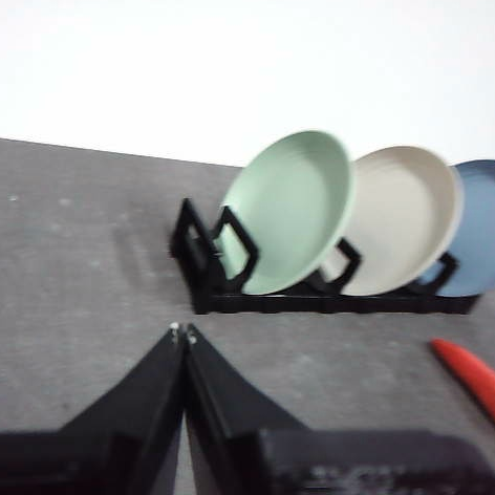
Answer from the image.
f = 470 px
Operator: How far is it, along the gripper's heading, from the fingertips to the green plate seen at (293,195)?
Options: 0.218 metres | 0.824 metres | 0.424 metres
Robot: 0.424 metres
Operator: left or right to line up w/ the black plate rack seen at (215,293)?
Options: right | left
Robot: right
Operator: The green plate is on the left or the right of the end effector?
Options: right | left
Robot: right
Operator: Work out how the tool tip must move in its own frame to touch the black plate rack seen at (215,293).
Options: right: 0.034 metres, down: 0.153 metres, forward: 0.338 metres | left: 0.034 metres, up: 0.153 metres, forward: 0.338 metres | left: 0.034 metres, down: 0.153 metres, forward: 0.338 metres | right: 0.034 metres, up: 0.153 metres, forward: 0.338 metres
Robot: right: 0.034 metres, down: 0.153 metres, forward: 0.338 metres
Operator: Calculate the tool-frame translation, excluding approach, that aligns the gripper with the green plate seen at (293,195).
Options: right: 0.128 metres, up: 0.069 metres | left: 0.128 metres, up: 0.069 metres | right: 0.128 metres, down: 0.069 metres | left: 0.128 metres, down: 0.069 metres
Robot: right: 0.128 metres, down: 0.069 metres
